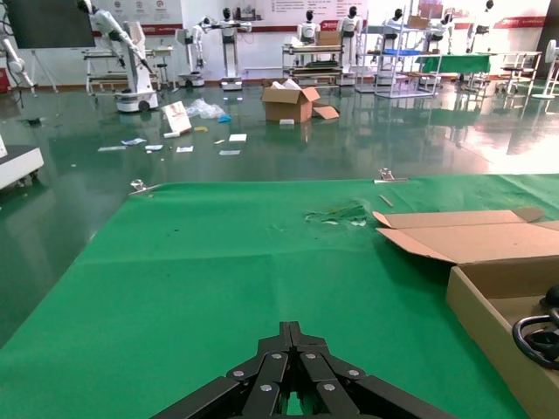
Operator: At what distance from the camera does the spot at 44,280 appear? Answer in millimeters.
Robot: 1618mm
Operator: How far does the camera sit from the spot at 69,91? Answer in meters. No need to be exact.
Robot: 5.54m
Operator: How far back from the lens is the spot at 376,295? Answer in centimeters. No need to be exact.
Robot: 43cm
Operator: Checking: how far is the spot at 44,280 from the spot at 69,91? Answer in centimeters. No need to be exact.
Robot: 506cm
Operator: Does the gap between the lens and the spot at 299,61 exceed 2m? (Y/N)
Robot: Y
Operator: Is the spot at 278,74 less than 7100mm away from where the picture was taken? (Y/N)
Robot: Y
